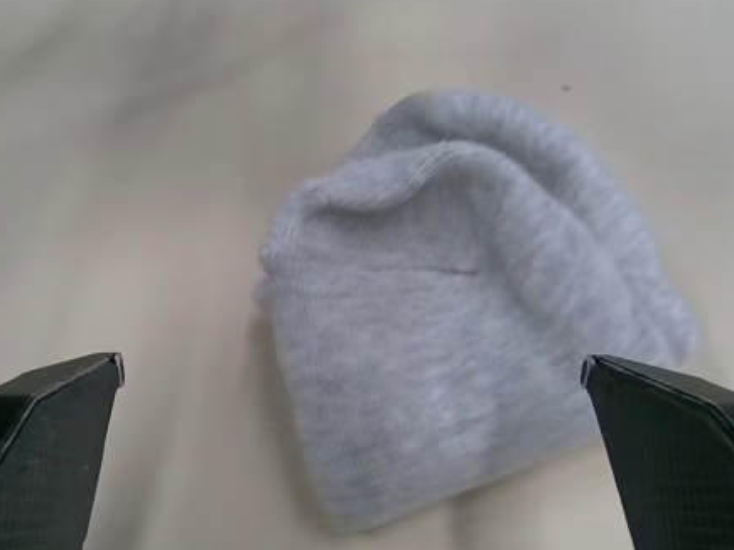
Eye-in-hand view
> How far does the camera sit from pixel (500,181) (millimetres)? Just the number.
155
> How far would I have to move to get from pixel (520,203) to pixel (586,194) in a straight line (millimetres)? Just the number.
22
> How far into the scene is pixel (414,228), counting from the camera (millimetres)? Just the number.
159
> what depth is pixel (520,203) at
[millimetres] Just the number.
153
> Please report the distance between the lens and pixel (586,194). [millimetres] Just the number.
164
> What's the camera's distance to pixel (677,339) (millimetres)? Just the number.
149
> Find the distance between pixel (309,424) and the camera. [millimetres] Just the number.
146
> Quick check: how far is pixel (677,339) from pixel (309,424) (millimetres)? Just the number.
83
